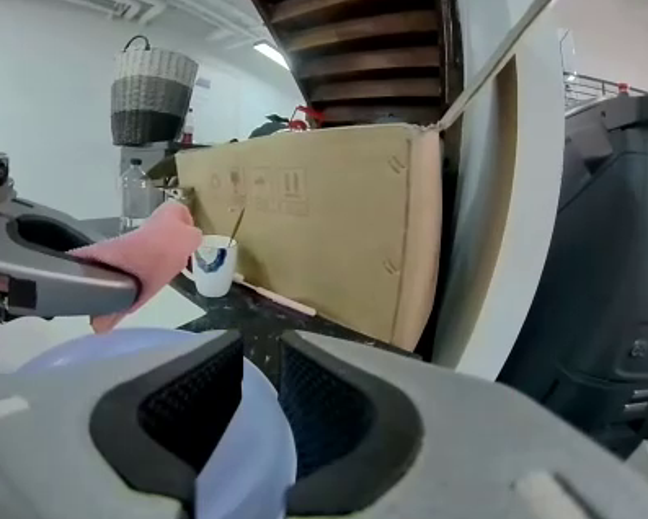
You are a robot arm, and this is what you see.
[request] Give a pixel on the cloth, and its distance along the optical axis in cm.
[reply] (147, 258), 12.4 centimetres
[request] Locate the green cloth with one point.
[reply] not visible
